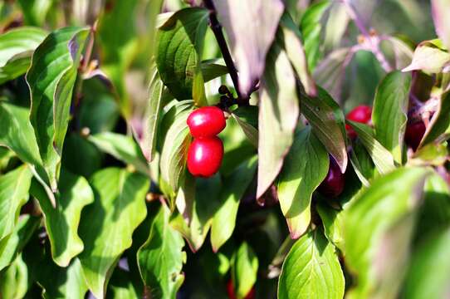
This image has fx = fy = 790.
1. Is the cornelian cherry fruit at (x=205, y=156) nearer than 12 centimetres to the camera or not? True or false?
false
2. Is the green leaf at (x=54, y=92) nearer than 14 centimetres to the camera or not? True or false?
false
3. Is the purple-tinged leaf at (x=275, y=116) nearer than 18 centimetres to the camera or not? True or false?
false
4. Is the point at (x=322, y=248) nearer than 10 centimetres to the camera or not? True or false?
false
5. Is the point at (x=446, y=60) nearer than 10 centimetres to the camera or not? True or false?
false
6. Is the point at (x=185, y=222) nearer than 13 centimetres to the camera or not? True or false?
false
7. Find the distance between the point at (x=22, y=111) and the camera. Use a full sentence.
The distance from the camera to the point at (x=22, y=111) comes out to 34.9 centimetres.
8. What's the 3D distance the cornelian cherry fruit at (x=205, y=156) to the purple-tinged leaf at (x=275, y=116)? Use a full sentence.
A straight line from the cornelian cherry fruit at (x=205, y=156) to the purple-tinged leaf at (x=275, y=116) would be 3.9 centimetres long.
